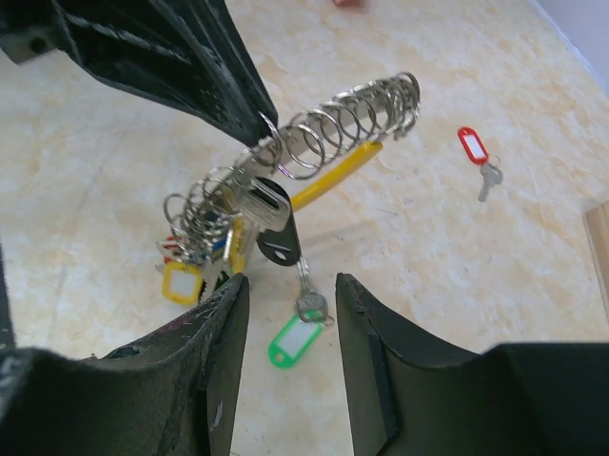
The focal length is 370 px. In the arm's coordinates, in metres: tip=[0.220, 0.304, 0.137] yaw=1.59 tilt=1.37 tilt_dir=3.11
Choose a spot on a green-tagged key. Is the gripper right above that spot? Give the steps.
Green-tagged key: at (297, 342)
Spot straight below the gripper: (251, 343)
Offset right in the image ≈ 0.031 m
Offset up in the image ≈ 0.002 m
Image right, in the arm's axes = (cos(yaw), sin(yaw)) = (cos(1.59), sin(1.59)) = (-0.019, 1.000)
Image up, in the arm's axes = (-sin(yaw), cos(yaw)) = (-1.000, -0.019)
Move = offset right · image right + offset up · image up = 0.031 · (-0.019, 1.000) + 0.002 · (-1.000, -0.019) = (-0.003, 0.031) m
Target = tip + move = (0.220, 0.304) + (-0.003, 0.031) = (0.217, 0.335) m
Length of the move = √((-0.003)² + 0.031²) = 0.031 m
Lined up (within 0.02 m)? 0.031 ≥ 0.02, so no
